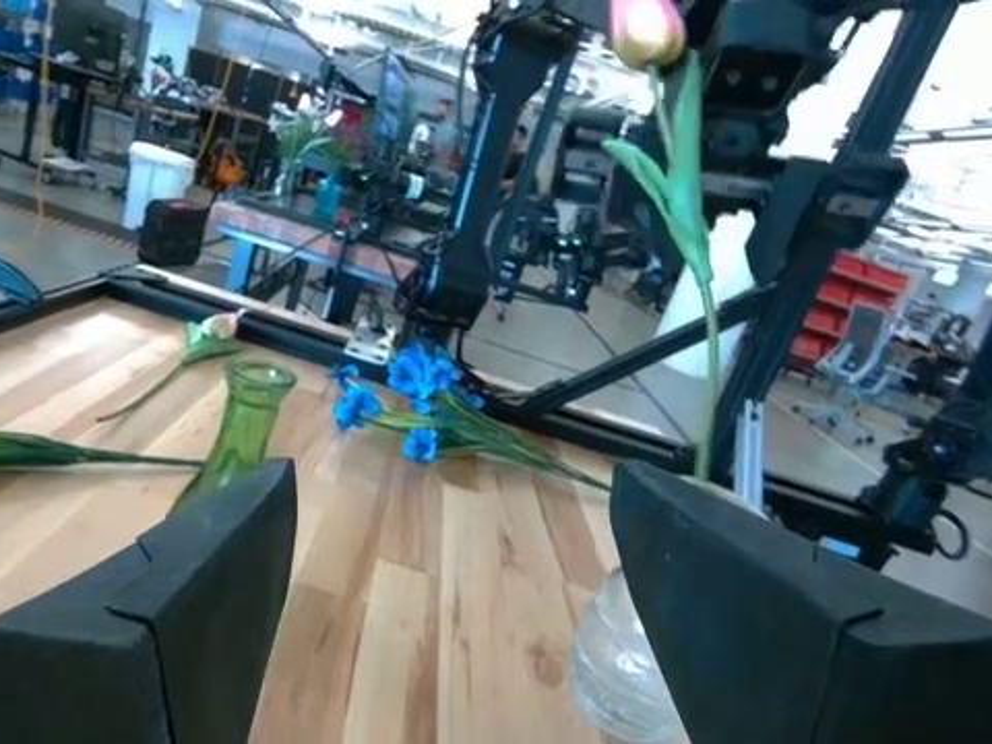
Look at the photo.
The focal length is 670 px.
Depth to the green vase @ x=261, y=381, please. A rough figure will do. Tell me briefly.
It's roughly 34 centimetres from the lens.
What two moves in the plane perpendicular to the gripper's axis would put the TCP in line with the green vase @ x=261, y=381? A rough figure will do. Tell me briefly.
Go 8 centimetres to the left and 6 centimetres down.
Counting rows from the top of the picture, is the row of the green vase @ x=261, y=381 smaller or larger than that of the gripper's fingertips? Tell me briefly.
The row number is smaller for the green vase @ x=261, y=381.
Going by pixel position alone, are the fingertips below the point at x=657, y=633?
No.
